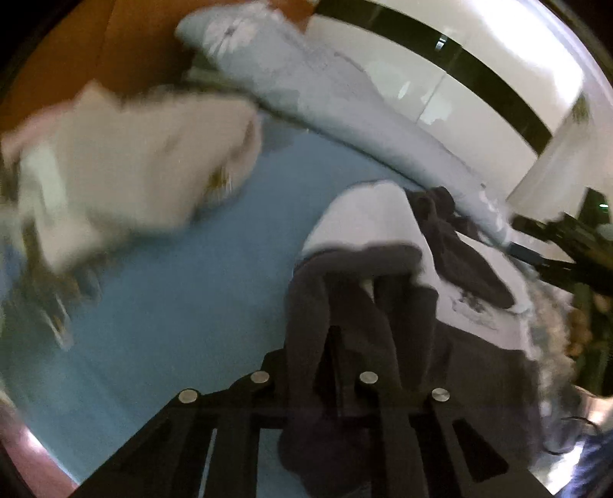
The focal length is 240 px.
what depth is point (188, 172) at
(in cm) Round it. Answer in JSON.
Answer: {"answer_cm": 14}
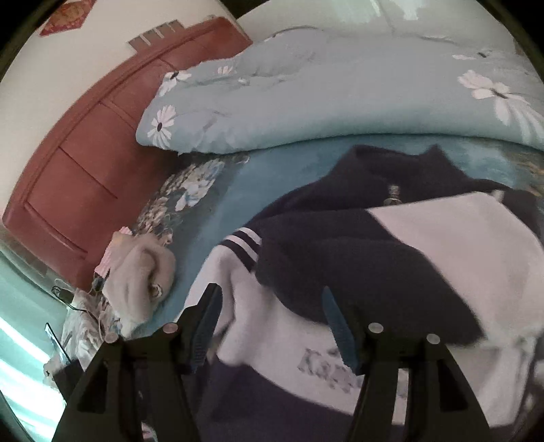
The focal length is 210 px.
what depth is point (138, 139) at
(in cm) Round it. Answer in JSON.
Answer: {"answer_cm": 63}
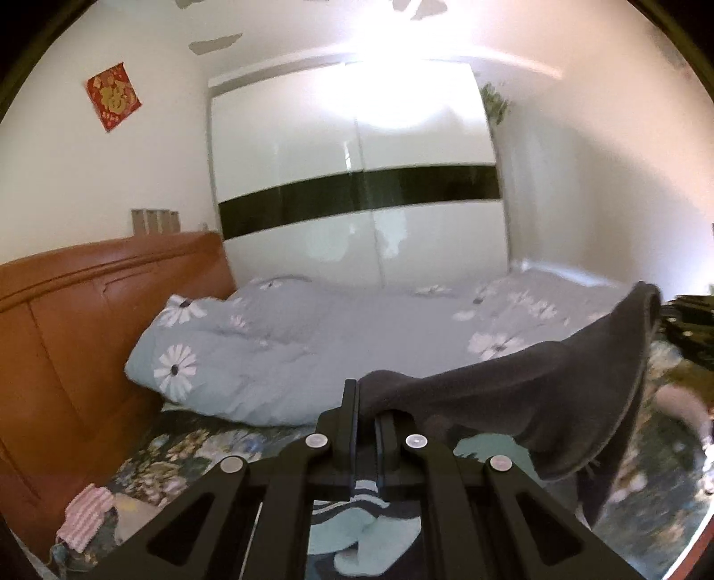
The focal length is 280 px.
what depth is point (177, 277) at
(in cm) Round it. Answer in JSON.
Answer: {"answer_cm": 94}
